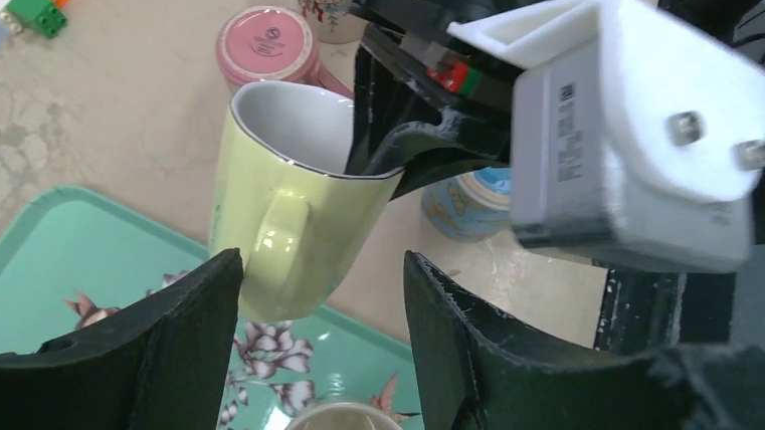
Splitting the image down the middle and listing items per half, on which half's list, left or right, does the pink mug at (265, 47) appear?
left
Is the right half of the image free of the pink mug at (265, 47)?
yes
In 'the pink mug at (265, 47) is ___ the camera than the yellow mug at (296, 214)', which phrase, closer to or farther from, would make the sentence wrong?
closer to
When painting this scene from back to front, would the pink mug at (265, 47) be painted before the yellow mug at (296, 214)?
yes
